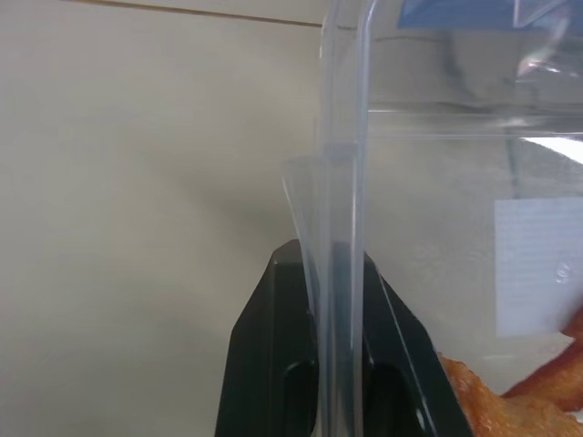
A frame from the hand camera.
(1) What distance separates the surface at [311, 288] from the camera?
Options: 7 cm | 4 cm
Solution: 7 cm
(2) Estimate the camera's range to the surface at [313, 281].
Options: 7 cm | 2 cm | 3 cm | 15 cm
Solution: 7 cm
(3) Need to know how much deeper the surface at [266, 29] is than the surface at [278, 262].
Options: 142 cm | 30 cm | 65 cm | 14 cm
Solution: 14 cm
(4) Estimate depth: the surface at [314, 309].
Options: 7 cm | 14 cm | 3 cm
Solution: 7 cm
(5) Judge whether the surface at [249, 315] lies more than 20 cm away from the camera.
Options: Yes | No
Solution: No
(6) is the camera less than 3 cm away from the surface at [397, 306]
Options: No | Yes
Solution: No
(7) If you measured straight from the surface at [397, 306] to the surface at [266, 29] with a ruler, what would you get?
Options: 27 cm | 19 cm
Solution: 19 cm
